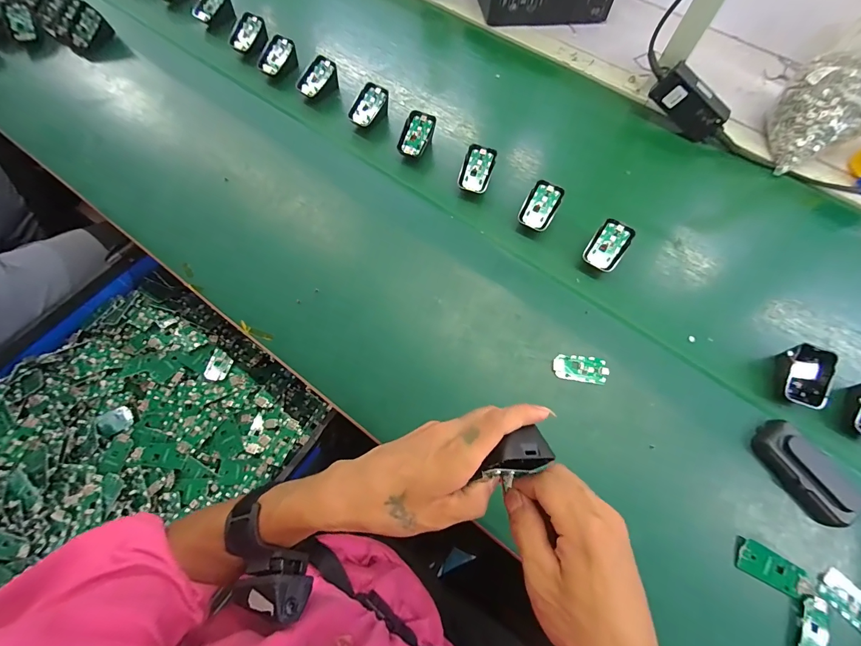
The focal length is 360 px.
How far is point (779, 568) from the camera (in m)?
0.363
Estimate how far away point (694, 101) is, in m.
0.554
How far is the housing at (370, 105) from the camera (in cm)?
58.5
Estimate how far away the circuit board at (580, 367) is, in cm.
43.8
